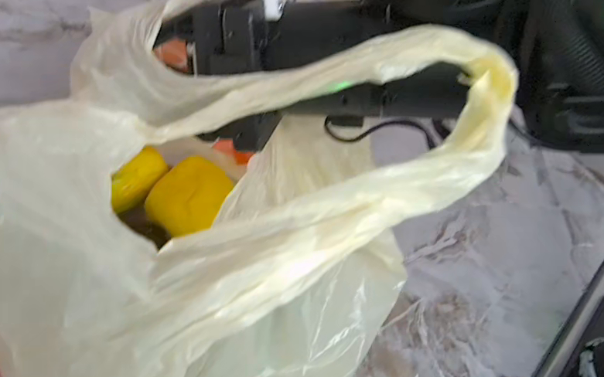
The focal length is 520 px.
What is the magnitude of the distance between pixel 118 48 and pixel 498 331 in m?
0.414

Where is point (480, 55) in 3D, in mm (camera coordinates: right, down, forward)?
(54, -39, 164)

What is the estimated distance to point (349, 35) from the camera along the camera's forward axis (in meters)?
0.242

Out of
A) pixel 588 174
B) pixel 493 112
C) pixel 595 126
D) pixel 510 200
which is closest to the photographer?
pixel 493 112

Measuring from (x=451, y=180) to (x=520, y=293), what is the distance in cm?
44.4

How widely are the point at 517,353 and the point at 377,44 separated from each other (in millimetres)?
392

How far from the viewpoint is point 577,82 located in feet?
0.721

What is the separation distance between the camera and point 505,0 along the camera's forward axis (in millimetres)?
214

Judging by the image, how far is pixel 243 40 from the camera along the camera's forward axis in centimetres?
22.5

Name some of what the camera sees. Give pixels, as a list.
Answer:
- pale-yellow plastic bag (145, 324)

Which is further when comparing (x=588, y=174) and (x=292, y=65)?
(x=588, y=174)

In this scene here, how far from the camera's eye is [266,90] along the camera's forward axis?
0.220 meters

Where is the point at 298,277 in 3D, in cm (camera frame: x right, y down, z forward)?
(-0.2, 2.0, 13.6)

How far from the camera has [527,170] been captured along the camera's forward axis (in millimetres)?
652

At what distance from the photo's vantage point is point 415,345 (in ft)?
1.527

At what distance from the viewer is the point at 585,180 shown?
2.245 feet

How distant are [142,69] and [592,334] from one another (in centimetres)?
48.9
